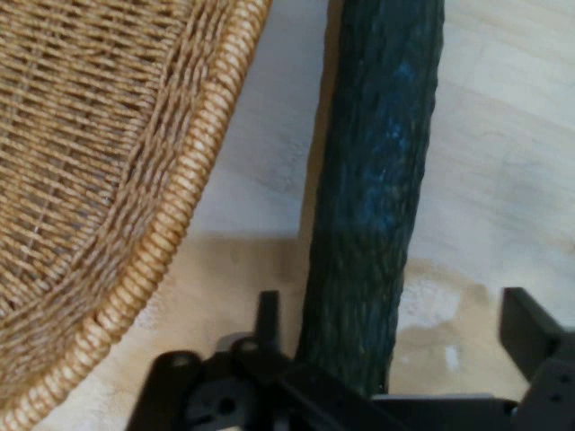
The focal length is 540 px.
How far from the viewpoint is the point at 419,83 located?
0.189 meters

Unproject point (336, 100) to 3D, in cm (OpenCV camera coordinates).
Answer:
(1.8, -4.2, 19.8)

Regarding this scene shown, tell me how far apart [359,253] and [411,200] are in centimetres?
2.7

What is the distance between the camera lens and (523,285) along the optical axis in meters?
0.207

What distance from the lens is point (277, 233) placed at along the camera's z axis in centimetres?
21.2

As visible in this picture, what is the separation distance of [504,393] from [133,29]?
0.201 m

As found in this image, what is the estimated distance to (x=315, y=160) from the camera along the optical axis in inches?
8.53

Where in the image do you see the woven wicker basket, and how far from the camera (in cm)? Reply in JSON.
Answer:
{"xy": [98, 180], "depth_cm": 21.1}

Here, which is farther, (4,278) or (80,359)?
(4,278)

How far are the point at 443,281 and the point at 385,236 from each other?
3.8 cm

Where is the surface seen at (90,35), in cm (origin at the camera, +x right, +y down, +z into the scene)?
(-8.0, -7.3, 22.2)

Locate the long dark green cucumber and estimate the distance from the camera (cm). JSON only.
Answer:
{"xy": [372, 197], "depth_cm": 18.6}

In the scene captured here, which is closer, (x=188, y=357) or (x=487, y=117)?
(x=188, y=357)

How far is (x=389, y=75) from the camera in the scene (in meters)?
0.189

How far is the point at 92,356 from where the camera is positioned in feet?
0.453

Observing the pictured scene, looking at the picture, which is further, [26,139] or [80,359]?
[26,139]

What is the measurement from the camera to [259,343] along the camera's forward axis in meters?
0.133

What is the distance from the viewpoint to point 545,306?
0.205m

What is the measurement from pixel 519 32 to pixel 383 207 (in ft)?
0.336
